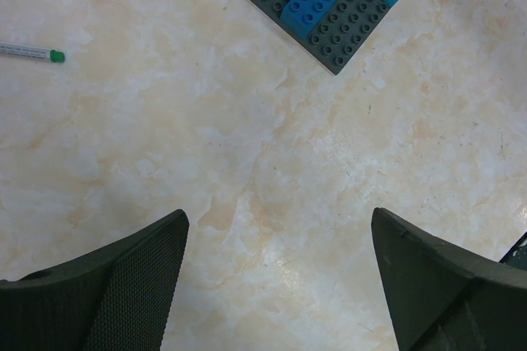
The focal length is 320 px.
If this photo were rotated 180 degrees, which side would the green marker cap at <58, 56> be on, right or left? Answer: Right.
Suppose the green marker cap at <58, 56> is to be moved into the blue brick at <294, 20>'s column of the photo. Is the needed shift toward the right? Answer: Yes.
